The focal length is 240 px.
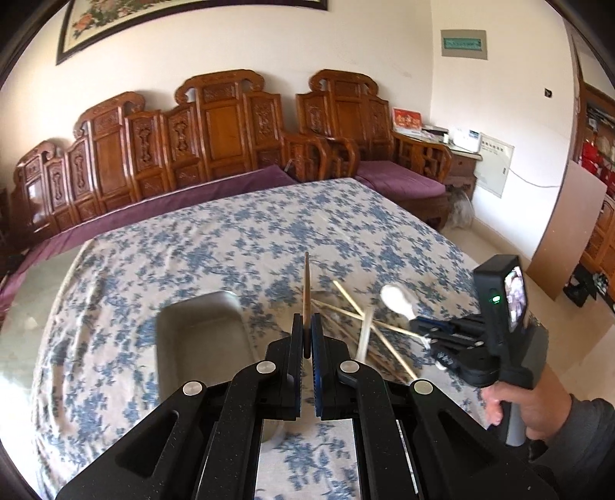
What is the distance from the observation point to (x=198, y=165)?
1.127m

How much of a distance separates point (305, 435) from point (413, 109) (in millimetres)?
2097

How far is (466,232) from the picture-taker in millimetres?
1540

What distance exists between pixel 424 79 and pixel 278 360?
2.262 metres

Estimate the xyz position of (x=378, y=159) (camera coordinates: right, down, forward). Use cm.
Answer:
(50.2, -71.7, 150.1)

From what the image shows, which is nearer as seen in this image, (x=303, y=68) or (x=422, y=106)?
(x=303, y=68)

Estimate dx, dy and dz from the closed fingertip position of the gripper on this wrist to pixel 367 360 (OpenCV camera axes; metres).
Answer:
(0.078, 0.092, 0.149)

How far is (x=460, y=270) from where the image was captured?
41.9 cm

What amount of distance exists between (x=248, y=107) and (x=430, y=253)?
121.2cm

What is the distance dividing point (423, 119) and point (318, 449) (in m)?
2.189

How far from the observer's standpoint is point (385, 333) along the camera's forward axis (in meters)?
0.314

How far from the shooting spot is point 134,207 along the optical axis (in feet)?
3.211

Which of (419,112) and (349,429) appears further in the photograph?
(419,112)

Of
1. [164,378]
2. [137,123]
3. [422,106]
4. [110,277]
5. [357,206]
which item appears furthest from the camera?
[422,106]

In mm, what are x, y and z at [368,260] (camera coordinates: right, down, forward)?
(116, -2, 444)

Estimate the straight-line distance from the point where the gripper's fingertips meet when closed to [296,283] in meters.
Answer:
0.267

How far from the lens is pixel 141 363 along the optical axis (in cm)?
25.7

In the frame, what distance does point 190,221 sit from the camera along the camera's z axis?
1.899 feet

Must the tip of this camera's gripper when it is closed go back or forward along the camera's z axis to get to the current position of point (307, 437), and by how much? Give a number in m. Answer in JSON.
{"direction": "forward", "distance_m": 0.073}

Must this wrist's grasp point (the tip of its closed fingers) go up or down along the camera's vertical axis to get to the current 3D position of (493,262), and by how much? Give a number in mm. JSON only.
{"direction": "up", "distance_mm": 35}

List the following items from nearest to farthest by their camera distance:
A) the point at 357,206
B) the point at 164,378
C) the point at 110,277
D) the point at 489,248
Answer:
the point at 164,378 < the point at 110,277 < the point at 357,206 < the point at 489,248

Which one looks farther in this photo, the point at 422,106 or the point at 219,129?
the point at 422,106

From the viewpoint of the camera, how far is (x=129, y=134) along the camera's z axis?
0.884 metres

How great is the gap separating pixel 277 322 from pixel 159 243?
38.3cm

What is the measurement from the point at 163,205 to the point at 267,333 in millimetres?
984

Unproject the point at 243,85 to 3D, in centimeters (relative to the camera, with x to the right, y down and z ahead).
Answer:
(-36.3, -100.0, 103.3)

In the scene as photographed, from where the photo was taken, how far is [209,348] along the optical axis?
28.9 centimetres
